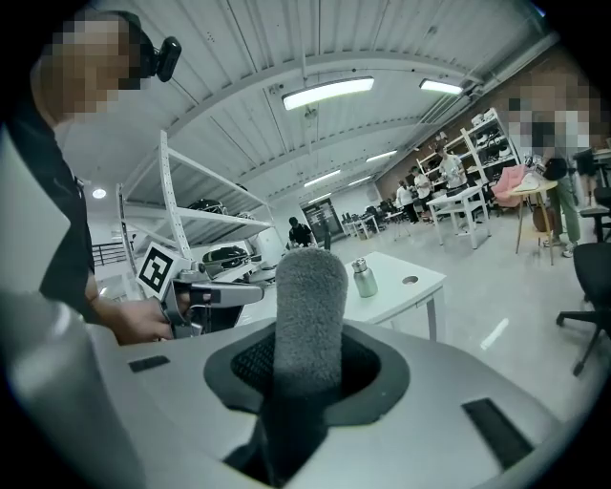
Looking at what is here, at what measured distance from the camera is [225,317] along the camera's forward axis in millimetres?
203

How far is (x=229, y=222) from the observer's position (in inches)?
42.07

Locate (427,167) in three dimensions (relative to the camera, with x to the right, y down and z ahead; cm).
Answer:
(374.4, -249.8, 345.2)

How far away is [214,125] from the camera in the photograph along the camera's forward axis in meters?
1.378

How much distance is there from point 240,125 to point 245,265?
2.040 meters

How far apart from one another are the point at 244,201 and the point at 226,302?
206.5cm

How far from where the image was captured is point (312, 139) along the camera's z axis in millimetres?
2696

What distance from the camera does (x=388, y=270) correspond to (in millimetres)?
620

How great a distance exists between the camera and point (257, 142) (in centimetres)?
214.3

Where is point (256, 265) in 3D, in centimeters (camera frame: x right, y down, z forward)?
(-43.9, 15.5, 117.5)

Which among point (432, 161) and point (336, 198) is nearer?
point (432, 161)

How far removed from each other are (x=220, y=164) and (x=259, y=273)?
7.144 feet

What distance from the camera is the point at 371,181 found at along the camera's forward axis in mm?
5209

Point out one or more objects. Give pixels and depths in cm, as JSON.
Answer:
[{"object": "small grey-green metal drink container", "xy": [363, 280], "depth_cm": 49.5}, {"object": "rolled grey cloth", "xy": [310, 310], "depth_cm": 7.5}]

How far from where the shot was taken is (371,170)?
16.285ft

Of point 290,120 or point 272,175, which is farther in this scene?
point 272,175

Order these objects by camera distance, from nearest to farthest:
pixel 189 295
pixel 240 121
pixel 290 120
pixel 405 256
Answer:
pixel 189 295
pixel 240 121
pixel 290 120
pixel 405 256

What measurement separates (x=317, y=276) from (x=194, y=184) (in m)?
1.481
